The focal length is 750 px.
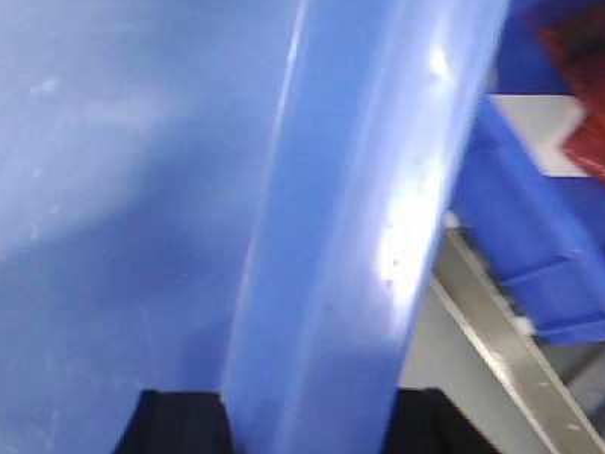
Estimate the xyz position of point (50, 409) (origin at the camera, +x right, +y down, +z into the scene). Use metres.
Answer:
(-0.052, 0.038, 0.154)

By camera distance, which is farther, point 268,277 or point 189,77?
point 189,77

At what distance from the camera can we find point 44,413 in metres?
0.154

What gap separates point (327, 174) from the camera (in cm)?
11.0

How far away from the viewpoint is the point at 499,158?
0.620 metres

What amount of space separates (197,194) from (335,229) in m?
0.062

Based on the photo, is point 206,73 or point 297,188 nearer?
point 297,188

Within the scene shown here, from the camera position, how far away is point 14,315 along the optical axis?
14.8cm

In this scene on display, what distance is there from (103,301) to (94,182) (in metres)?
0.025

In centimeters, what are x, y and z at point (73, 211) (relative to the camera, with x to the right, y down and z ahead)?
(-4.6, -0.3, 15.0)

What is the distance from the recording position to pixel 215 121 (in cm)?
15.5

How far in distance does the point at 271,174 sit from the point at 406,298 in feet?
0.208

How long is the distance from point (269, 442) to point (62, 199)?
0.247 feet

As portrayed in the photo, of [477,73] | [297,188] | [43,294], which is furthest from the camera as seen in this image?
[43,294]

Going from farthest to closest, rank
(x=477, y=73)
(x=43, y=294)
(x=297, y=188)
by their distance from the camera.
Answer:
1. (x=43, y=294)
2. (x=297, y=188)
3. (x=477, y=73)

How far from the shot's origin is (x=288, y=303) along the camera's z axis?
4.47 inches

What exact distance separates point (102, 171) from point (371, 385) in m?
0.080

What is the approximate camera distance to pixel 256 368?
0.375ft

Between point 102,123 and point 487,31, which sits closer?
point 487,31

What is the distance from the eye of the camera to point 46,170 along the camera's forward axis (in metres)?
0.149

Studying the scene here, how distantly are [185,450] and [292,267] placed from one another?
3.4 cm

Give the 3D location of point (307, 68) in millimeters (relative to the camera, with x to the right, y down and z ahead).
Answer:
(1, -28, 134)

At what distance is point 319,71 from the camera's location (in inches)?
4.69
